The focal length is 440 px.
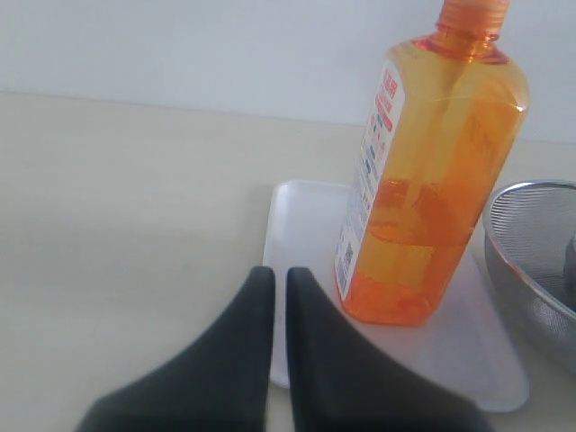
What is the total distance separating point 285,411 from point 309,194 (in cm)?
24.7

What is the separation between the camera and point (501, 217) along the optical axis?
37.0 cm

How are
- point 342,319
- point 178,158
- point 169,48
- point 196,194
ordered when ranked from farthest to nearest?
point 169,48, point 178,158, point 196,194, point 342,319

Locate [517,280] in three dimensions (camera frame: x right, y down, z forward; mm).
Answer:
(154, 56, 297)

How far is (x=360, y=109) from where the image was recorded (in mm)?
640

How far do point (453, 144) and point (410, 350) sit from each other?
6.42 inches

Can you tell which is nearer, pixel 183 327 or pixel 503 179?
pixel 183 327

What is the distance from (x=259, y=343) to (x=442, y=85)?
0.194 metres

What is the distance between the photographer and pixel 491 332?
1.142 ft

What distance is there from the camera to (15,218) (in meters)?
0.400

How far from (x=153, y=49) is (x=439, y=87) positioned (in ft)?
1.487

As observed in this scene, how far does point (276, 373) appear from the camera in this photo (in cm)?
29.6

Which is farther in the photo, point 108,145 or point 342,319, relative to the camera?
point 108,145

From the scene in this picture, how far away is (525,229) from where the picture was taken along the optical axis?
0.388 m

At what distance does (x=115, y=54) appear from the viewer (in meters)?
0.585

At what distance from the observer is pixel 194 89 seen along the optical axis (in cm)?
61.5

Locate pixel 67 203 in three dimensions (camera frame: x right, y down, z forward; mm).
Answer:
(-207, 7, 425)

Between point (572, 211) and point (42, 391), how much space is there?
0.435 metres

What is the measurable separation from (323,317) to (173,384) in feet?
0.117

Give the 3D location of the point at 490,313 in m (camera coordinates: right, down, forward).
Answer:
(0.167, 0.096, 0.365)

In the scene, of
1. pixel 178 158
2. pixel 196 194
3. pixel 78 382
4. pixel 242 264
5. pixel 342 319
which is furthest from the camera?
pixel 178 158

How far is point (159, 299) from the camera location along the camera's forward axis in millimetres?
340

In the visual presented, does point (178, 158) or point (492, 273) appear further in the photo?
point (178, 158)
